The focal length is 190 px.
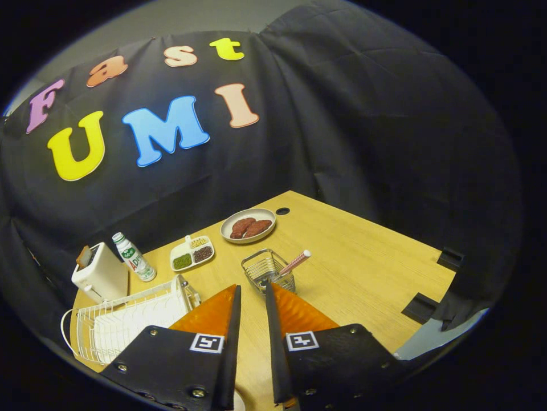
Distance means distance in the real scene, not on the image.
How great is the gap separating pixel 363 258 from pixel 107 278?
664 mm

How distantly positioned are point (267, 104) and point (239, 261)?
933mm

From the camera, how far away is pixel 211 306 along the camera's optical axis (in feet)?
0.321

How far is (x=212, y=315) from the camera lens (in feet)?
0.286

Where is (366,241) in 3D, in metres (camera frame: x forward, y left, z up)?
(0.425, -0.239, -0.101)

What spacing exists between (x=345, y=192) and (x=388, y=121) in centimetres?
50.2

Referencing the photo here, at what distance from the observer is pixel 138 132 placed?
588 millimetres

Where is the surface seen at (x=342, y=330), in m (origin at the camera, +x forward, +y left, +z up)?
(0.066, -0.036, -0.068)

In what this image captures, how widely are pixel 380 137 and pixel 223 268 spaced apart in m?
0.878

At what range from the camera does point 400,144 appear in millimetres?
640

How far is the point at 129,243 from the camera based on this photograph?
0.392m

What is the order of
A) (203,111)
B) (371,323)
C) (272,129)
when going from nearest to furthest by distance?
1. (371,323)
2. (203,111)
3. (272,129)

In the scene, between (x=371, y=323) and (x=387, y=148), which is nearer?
(x=371, y=323)

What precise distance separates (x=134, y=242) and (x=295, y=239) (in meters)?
0.686

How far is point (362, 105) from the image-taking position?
0.691 metres

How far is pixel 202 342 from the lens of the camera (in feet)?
0.184

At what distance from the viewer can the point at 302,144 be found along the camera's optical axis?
103.3cm

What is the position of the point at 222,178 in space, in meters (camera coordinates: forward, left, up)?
(0.855, 0.240, 0.146)

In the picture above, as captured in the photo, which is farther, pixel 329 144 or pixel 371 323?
pixel 329 144

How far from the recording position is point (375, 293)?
283 mm

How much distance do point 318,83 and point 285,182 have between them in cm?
70.0

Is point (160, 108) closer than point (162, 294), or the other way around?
point (162, 294)

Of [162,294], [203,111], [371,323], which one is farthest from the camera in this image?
[203,111]
